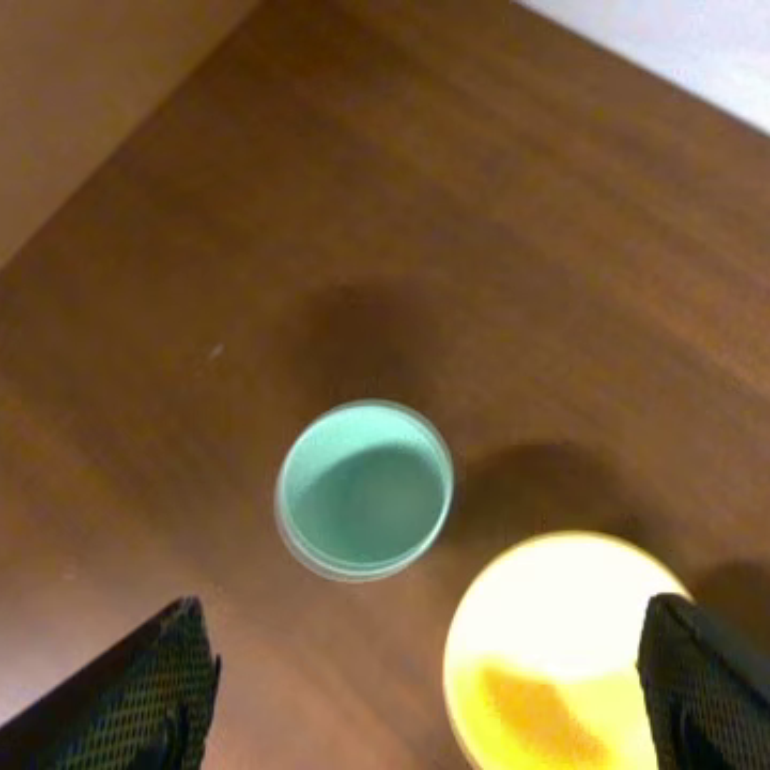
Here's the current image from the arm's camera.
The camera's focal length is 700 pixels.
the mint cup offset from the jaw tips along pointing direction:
26.3 cm.
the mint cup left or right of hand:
Left.
